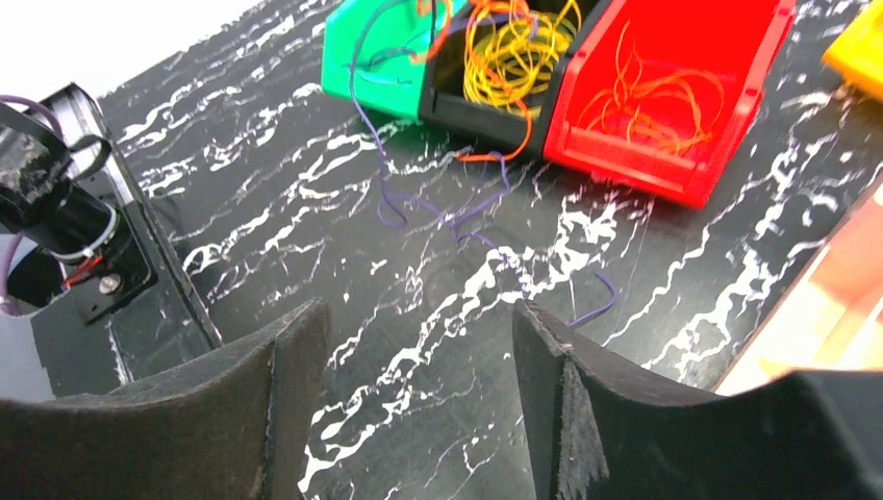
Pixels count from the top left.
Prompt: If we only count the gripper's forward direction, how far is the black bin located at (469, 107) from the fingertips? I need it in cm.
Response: 25.2 cm.

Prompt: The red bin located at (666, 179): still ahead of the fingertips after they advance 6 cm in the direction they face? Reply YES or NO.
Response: YES.

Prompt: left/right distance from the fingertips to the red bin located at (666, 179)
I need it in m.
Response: Right by 0.165 m.

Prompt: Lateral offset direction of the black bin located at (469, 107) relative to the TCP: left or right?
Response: Right.

